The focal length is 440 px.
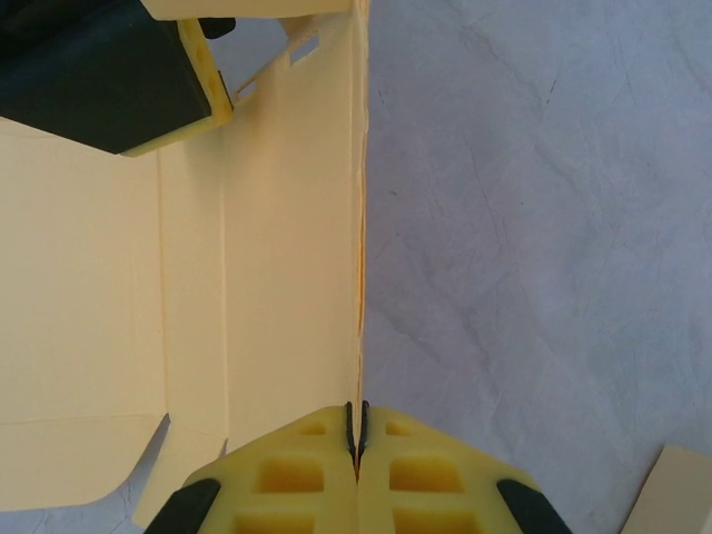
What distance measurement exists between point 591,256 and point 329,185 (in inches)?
9.00

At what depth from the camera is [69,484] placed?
0.21 m

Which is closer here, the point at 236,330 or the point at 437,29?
the point at 236,330

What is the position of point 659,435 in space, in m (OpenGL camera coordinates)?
(0.199, -0.108, -0.280)

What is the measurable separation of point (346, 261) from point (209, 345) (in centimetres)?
12.8

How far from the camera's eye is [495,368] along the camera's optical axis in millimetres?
259

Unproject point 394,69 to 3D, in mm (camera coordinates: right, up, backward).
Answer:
(26, 117, -255)

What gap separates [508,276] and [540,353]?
5.1 cm

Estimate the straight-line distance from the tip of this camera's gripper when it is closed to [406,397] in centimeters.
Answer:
16.1

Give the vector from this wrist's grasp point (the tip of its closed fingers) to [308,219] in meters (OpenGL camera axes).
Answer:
(-0.013, 0.049, -0.031)

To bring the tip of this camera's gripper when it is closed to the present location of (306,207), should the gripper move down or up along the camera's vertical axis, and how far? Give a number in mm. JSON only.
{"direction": "up", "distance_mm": 52}

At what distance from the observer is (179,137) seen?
135 mm

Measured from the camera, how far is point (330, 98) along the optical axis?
110mm

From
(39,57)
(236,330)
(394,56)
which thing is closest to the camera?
(39,57)

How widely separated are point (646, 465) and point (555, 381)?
0.282 ft

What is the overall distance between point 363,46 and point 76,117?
3.25 inches

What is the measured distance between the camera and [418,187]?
255 mm

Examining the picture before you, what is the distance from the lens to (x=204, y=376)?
0.689 ft

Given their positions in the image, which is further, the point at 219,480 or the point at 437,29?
the point at 437,29

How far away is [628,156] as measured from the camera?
0.29m

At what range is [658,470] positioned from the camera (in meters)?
0.27

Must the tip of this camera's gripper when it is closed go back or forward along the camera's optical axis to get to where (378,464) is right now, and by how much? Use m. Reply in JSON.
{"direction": "back", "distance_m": 0.026}

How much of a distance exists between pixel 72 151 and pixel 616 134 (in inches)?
12.54

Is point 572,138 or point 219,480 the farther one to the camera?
point 572,138

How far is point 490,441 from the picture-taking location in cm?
25.6

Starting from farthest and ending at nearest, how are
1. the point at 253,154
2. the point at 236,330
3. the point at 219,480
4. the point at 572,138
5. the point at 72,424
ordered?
the point at 572,138, the point at 72,424, the point at 236,330, the point at 253,154, the point at 219,480

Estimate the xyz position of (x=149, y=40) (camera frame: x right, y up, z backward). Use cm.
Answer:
(-4.7, 5.3, -10.1)
